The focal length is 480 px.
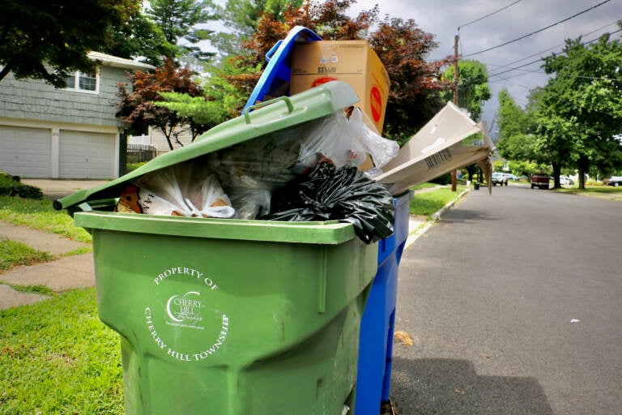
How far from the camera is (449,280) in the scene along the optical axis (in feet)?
22.0

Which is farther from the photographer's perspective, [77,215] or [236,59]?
[236,59]

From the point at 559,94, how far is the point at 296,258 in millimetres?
43890

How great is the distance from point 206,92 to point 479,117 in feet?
146

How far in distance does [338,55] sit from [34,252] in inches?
189

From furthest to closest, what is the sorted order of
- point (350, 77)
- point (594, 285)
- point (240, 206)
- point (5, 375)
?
point (594, 285) → point (350, 77) → point (5, 375) → point (240, 206)

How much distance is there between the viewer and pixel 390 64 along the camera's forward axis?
11.8m

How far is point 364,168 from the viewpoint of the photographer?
307 cm

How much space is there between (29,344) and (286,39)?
2841 mm

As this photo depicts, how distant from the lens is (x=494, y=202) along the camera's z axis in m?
22.8

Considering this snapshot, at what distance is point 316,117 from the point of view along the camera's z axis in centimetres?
180

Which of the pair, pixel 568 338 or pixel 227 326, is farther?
pixel 568 338

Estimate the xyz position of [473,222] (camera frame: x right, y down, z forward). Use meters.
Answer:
(4.69, 0.43, 13.80)

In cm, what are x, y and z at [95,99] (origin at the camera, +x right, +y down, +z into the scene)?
(-910, -456, 2016)

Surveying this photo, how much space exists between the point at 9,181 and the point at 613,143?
4159 centimetres

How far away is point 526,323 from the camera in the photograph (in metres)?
4.89

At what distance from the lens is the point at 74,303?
4.37 meters

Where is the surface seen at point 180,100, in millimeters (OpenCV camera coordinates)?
(-4502, -3665, 16453)

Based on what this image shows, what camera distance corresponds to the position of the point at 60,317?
401cm

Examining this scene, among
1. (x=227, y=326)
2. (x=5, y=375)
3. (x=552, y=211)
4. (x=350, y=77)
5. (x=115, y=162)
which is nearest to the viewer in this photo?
(x=227, y=326)

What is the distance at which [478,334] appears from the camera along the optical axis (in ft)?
15.0

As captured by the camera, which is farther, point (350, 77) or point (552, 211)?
point (552, 211)

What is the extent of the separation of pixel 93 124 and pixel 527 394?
809 inches
